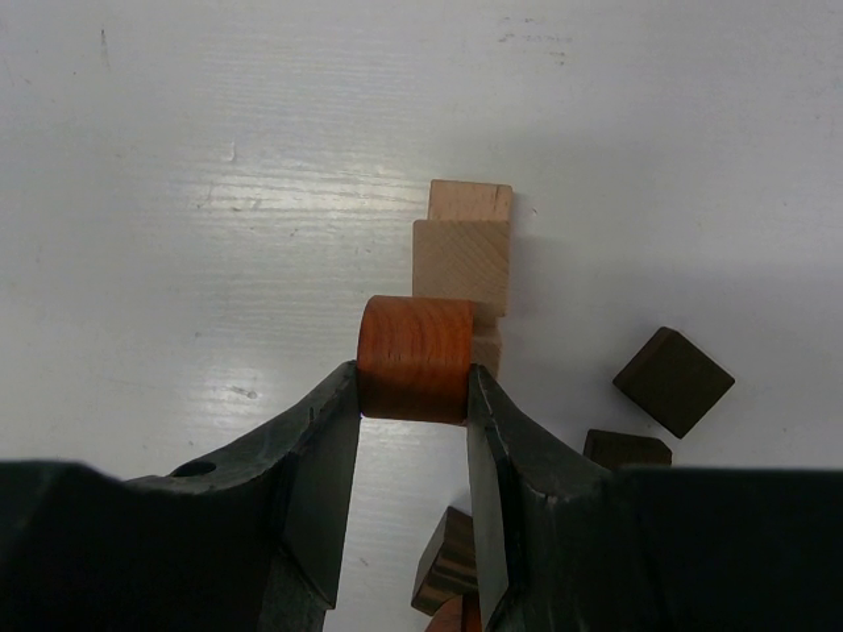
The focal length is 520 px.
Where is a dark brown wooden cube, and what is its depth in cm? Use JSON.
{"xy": [672, 382], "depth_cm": 19.0}
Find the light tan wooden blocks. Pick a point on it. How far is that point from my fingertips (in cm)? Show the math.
Where the fingertips would meet: pixel (413, 378), depth ≈ 14.9 cm
Light tan wooden blocks: pixel (461, 256), depth ≈ 16.1 cm
Forward = object depth − fingertip depth = 16.1 − 14.9 = 1.2 cm
Right of the fingertips ≈ 1.5 cm
Down from the fingertips ≈ -3.6 cm
Straight-line distance = √(forward² + right² + down²) = √(1.2² + 1.5² + (-3.6)²) = 4.1 cm
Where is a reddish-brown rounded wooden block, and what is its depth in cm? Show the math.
Position in the image: (416, 349)
Opposite edges: (410, 421), (419, 297)
Span in the image = √((419 − 410)² + (421 − 297)²) = 124 px
Physical span ≈ 3.5 cm
Depth = focal length × physical span / span in the image = 520 × 3.5 / 124 = 14.7 cm
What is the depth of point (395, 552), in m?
0.221
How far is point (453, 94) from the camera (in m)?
0.199
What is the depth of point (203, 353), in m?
0.220
